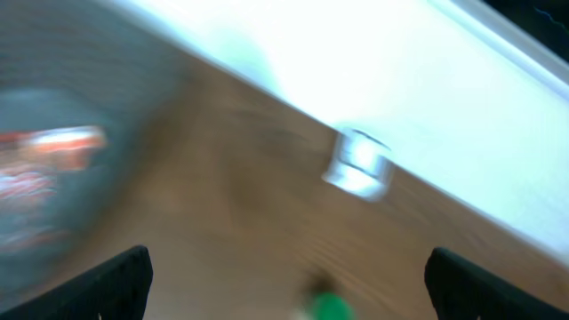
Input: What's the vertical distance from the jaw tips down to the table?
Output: Approximately 45.0 centimetres
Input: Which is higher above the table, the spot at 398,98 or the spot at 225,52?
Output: The spot at 398,98
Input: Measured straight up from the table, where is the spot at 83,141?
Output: Approximately 2.0 centimetres
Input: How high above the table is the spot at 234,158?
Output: Approximately 0.0 centimetres
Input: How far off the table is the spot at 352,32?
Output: Approximately 24.5 centimetres
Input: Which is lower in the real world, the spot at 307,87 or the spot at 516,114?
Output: The spot at 307,87
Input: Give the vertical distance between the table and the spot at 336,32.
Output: Approximately 22.8 centimetres
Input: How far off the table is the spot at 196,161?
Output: Approximately 0.0 centimetres
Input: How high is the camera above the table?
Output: Approximately 54.4 centimetres
